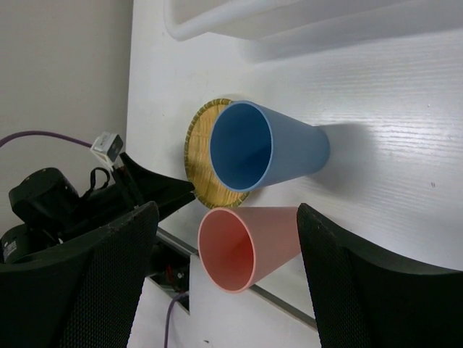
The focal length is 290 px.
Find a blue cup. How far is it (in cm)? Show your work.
Pixel: (261, 148)
Edge pixels: (211, 135), (313, 173)
Size in pixels = √((313 − 211)² + (173 − 135)²) = 109 px
Real size ≈ 12.5 cm
Distance = focal length × real size / size in pixels = 290 × 12.5 / 109 = 33.3 cm
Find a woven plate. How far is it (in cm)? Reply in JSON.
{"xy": [211, 192], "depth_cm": 47.8}
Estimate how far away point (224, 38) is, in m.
0.464
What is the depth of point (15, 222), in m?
0.654
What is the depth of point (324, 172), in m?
0.347
